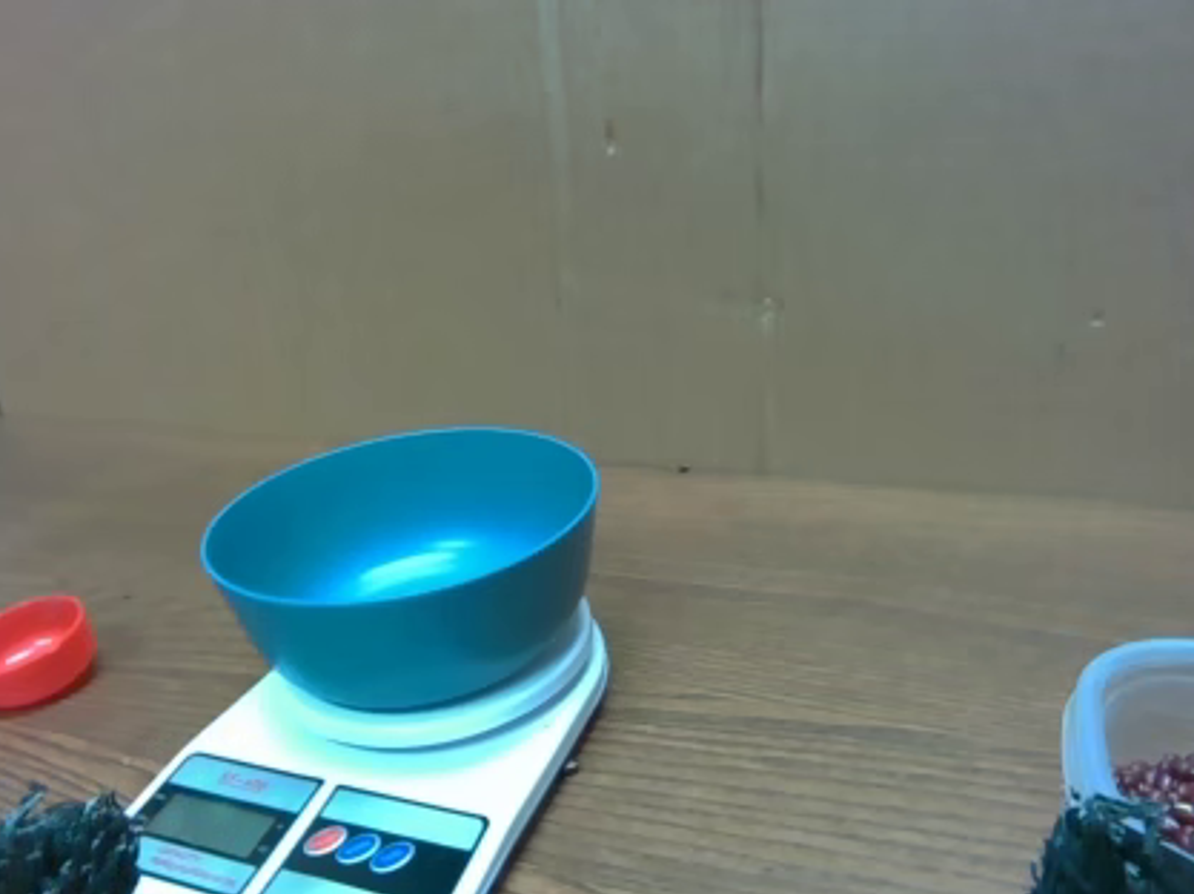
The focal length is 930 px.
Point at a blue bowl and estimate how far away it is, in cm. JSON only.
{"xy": [393, 560], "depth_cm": 47.0}
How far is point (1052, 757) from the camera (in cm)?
37.0
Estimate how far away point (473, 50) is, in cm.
60.6
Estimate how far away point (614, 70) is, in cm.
57.7
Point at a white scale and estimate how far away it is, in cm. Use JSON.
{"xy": [336, 818], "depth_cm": 34.7}
